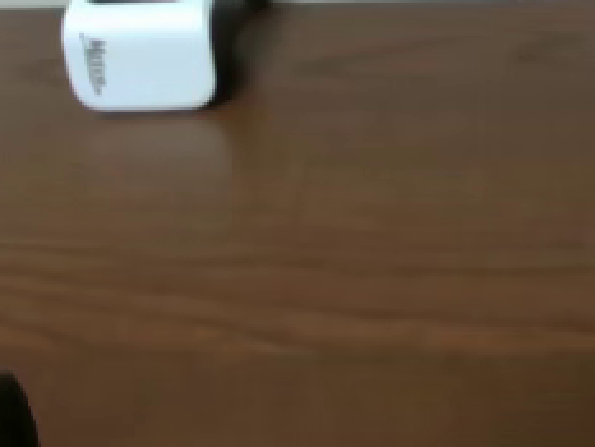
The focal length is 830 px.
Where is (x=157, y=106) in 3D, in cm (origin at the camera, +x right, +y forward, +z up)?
(-8.1, 50.3, 7.0)

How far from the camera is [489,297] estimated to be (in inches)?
13.56

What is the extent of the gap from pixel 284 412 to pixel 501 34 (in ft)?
1.068

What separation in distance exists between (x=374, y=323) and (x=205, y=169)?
15.2 centimetres

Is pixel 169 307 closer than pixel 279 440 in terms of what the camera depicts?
No

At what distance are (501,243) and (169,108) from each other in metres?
0.227

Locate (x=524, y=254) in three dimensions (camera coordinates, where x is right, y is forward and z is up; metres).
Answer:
(0.101, 0.362, -0.014)

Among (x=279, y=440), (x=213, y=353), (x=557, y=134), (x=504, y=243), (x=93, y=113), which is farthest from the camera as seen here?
(x=93, y=113)

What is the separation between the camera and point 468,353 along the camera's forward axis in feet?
1.059

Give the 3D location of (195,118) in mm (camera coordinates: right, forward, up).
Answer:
(-58, 497, 62)

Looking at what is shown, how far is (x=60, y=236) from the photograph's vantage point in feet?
1.386

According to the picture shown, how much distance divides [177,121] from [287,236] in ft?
0.444

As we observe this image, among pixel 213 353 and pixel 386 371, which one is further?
pixel 213 353

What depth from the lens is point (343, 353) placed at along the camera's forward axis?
0.334 meters

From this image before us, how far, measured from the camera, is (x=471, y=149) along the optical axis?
1.420 feet

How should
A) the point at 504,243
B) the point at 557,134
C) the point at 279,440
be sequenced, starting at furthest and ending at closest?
1. the point at 557,134
2. the point at 504,243
3. the point at 279,440

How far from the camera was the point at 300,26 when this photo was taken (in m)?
0.583

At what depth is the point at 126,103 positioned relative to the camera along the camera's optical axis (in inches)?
19.93

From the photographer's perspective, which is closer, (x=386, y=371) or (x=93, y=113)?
(x=386, y=371)

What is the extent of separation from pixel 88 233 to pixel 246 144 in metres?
0.098

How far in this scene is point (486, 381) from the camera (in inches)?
12.21

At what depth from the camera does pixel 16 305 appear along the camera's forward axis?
38.8 cm

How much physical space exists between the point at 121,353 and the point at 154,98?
0.193 m
